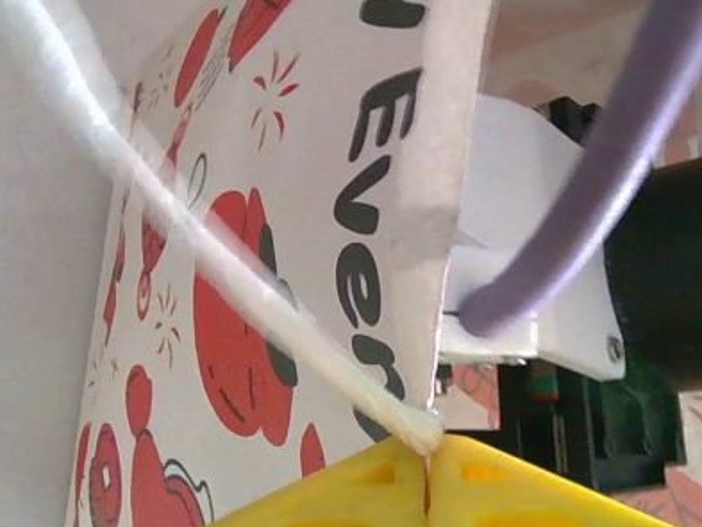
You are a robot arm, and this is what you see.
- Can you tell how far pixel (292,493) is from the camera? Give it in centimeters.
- 7.8 centimeters.
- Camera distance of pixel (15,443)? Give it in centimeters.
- 30.1 centimeters.
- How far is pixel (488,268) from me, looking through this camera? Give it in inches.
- 5.0 inches.
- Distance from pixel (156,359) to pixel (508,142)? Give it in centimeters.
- 11.6 centimeters.
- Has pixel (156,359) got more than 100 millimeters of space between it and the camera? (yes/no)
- Yes.
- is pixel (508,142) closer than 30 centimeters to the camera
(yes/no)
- Yes.
